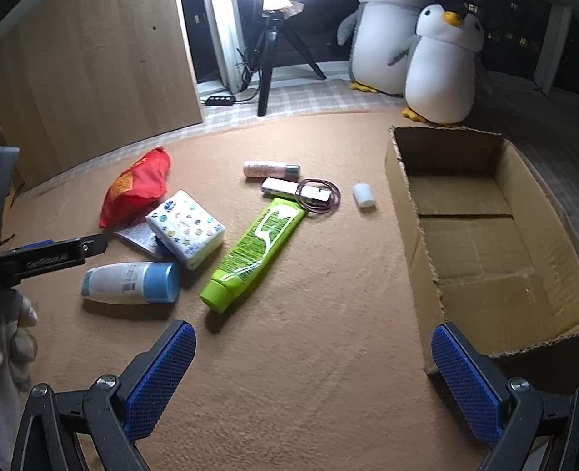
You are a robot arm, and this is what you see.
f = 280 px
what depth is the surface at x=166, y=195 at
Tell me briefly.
It's about 0.367 m away.

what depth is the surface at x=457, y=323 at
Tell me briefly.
It's about 0.208 m away.

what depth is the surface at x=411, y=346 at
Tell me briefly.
It's about 0.212 m away.

